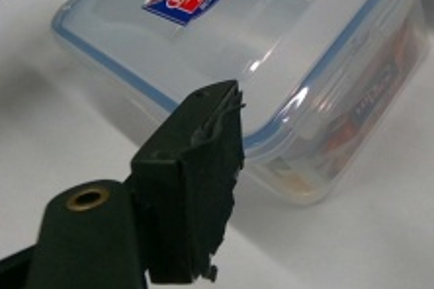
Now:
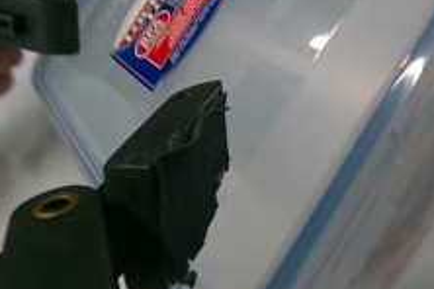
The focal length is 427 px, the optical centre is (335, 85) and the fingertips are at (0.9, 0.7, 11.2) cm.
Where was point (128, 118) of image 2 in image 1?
[160, 44]
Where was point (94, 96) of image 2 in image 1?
[124, 35]
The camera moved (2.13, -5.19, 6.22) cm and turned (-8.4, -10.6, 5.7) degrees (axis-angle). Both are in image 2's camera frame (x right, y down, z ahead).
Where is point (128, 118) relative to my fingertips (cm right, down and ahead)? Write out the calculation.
In image 1: (160, 44)
Lens distortion: small
With the camera's turn undone = (160, 44) rotated by (8.4, 10.6, -5.7) degrees = (238, -3)
Shift in y = -3 - 118 = -121 px
Pixels from centre = -3 - 85 = -88 px
Depth = (focal length * move down - pixels from centre * move ahead) / shift = (427 * (-5.19) - (-88) * 6.22) / (-121) = (-2216.13 - (-547.36)) / (-121) = -1668.77 / (-121) = 13.8 cm
Right of the camera = (x - centre x) * depth / focal length = (128 - 335) * 13.8 / 427 = -6.7 cm
Down from the camera = (y - centre y) * depth / focal length = (118 - 85) * 13.8 / 427 = 1.1 cm
Offset = (right, down, depth) - fingertips = (-6.7, 1.1, 13.8) - (0.9, 0.7, 11.2) = (-7.6, 0.4, 2.6) cm
Would closing now pinch that exact spot? no
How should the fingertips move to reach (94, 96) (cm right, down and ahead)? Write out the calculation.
In image 1: (124, 35)
Lens distortion: small
With the camera's turn undone = (124, 35) rotated by (8.4, 10.6, -5.7) degrees = (205, -7)
Shift in x = 205 - 94 = 111 px
Pixels from centre = 205 - 335 = -130 px
Depth = (focal length * move right - pixels from centre * move ahead) / shift = (427 * 2.13 - (-130) * 6.22) / 111 = (909.51 - (-808.6)) / 111 = 1718.11 / 111 = 15.5 cm
Right of the camera = (x - centre x) * depth / focal length = (94 - 335) * 15.5 / 427 = -8.7 cm
Down from the camera = (y - centre y) * depth / focal length = (96 - 85) * 15.5 / 427 = 0.4 cm
Offset = (right, down, depth) - fingertips = (-8.7, 0.4, 15.5) - (0.9, 0.7, 11.2) = (-9.6, -0.3, 4.3) cm
Would closing now pinch that exact spot? no
